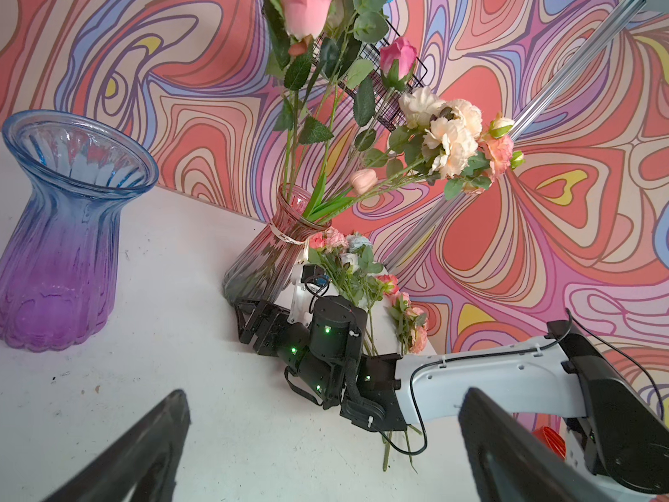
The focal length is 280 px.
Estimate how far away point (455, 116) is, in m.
0.41
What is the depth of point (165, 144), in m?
0.59
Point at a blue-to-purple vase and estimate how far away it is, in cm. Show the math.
Location: (89, 170)
Opposite edges: (58, 349), (84, 117)
Span in pixels = √((84 − 58)² + (349 − 117)²) = 233 px
Real span ≈ 23.0 cm
Distance = focal length × real span ÷ span in pixels = 280 × 23.0 ÷ 233 = 27.6 cm
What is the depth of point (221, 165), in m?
0.66
